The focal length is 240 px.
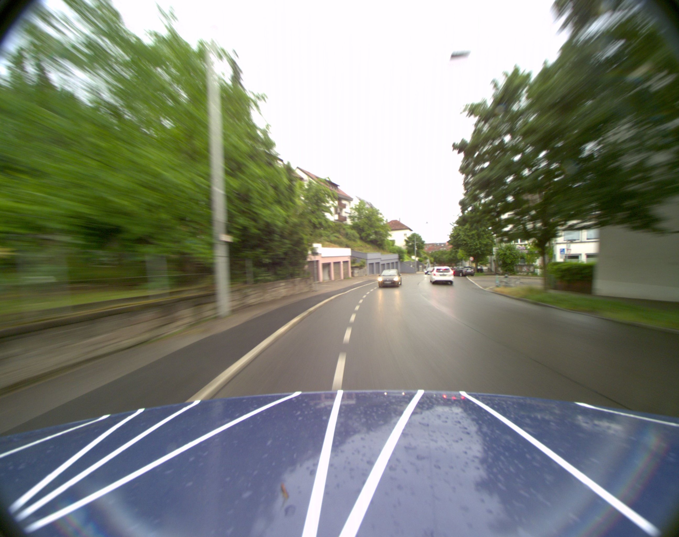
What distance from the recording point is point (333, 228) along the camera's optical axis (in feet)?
141

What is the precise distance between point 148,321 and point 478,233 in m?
40.3

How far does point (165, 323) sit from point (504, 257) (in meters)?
37.7

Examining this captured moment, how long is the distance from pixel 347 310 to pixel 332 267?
62.8ft

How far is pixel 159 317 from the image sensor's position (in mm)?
5217

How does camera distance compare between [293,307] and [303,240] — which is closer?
[293,307]

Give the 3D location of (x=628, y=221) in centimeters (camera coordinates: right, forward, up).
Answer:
(1058, 877, 182)

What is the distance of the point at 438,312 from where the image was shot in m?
8.62

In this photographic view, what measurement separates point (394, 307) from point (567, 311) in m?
6.22

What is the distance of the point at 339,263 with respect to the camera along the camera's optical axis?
99.1 feet

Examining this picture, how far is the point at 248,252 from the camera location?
403 inches

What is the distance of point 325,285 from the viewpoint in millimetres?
22518

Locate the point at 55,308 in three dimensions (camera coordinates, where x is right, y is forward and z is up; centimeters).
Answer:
(-657, 550, -85)

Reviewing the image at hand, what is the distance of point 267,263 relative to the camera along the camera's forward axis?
10.1 m

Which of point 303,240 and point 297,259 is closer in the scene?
point 303,240

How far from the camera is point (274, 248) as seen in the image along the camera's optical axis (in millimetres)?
10235

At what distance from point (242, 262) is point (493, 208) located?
15.2 m

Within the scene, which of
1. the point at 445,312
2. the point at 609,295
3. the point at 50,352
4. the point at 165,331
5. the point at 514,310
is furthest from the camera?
the point at 609,295

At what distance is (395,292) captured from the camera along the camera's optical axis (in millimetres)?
15690

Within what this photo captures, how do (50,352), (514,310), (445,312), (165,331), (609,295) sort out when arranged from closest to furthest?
(50,352) → (165,331) → (445,312) → (514,310) → (609,295)

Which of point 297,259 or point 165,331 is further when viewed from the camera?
point 297,259

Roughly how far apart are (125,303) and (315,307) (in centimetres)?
588

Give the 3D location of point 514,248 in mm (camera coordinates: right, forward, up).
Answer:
(23196, 31795, 3052)
